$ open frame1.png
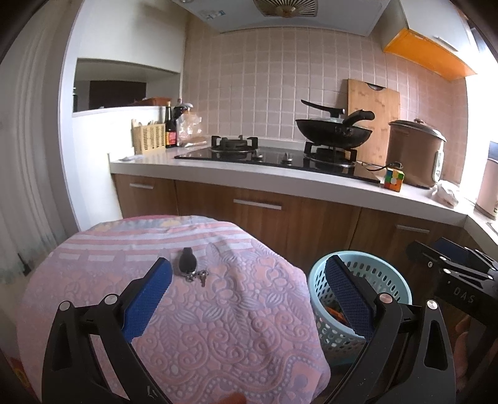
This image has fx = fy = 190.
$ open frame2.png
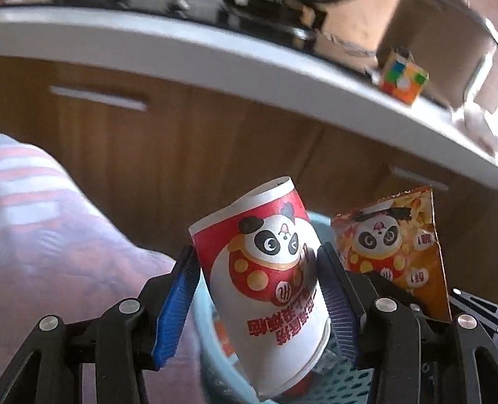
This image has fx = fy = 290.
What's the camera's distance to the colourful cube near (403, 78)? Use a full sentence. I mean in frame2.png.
The colourful cube near (403, 78) lies at roughly 32.4 centimeters from the camera.
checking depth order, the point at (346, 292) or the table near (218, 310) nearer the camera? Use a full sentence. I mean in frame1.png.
Of the two, the point at (346, 292) and the table near (218, 310), the one nearest the camera is the point at (346, 292).
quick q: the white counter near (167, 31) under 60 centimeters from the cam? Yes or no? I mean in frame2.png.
yes
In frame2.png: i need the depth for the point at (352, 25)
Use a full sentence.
By my estimate, the point at (352, 25) is 66.7 centimeters from the camera.
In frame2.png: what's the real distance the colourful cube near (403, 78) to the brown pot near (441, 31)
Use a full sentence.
The straight-line distance between the colourful cube near (403, 78) and the brown pot near (441, 31) is 24.2 centimeters.
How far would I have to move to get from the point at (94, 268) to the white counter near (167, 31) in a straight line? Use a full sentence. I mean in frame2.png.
The distance from the point at (94, 268) to the white counter near (167, 31) is 24.9 centimeters.
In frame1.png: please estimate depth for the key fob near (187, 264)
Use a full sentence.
The camera is separated from the key fob near (187, 264) by 32.3 centimeters.
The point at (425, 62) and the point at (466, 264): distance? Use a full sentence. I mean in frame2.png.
Taking depth into account, the point at (425, 62) and the point at (466, 264) are 48.2 centimeters apart.
